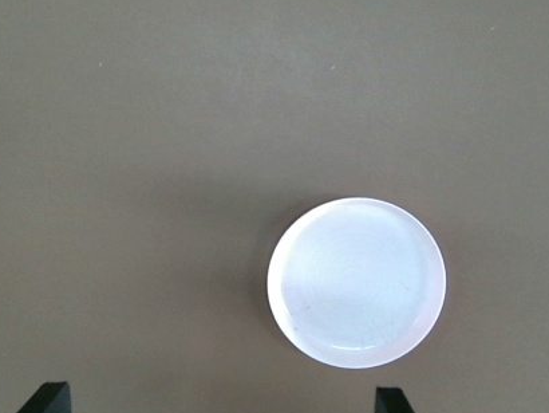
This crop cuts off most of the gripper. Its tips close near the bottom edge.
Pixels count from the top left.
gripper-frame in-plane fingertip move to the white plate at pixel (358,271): Right: 0.117m, then down: 0.051m
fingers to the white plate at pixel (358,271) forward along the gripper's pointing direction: 0.386m
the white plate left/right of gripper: Right
